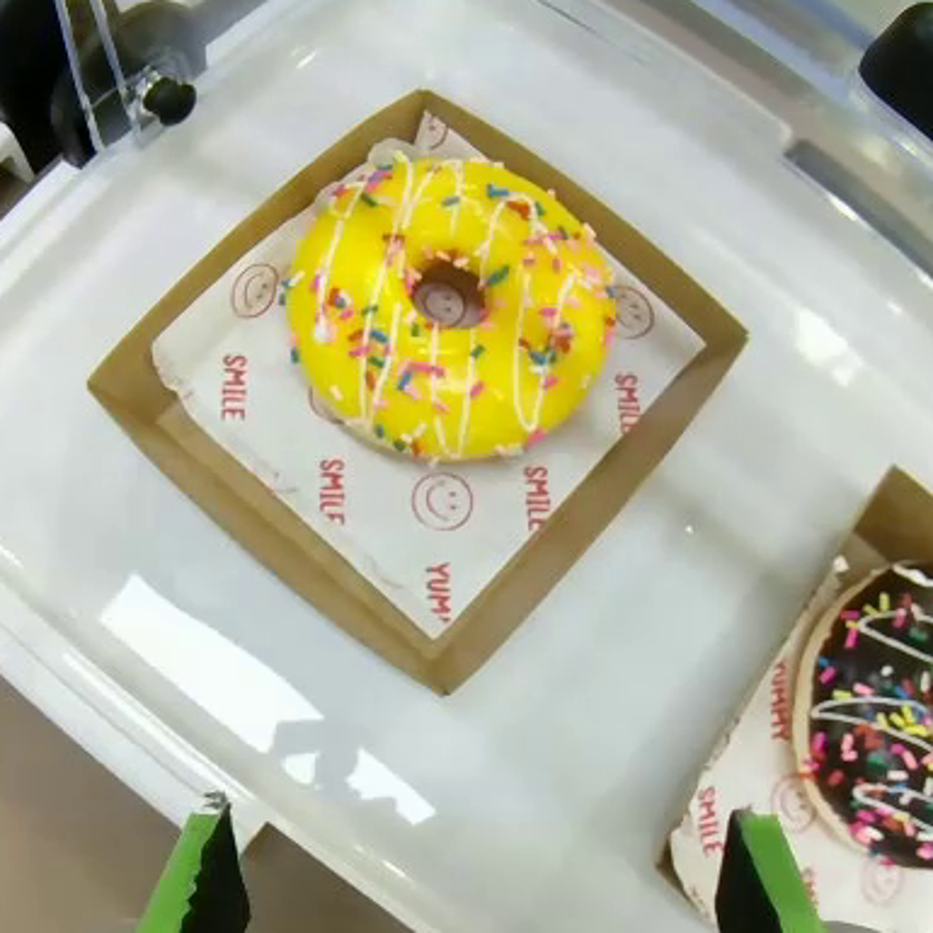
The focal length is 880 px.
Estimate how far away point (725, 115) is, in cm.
28.7
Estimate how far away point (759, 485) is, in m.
0.267
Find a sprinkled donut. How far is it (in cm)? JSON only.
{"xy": [924, 728], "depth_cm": 21.9}
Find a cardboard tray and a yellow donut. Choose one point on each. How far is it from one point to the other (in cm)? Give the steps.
Cardboard tray: at (127, 381), depth ≈ 22.9 cm
Yellow donut: at (427, 388), depth ≈ 22.7 cm
Offset in the image plane ≈ 8.3 cm
Depth offset = 22.9 - 22.7 = 0.2 cm
Distance = √(offset in the image plane² + depth offset²) = √(8.3² + 0.2²) = 8.3 cm
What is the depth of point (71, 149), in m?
0.227
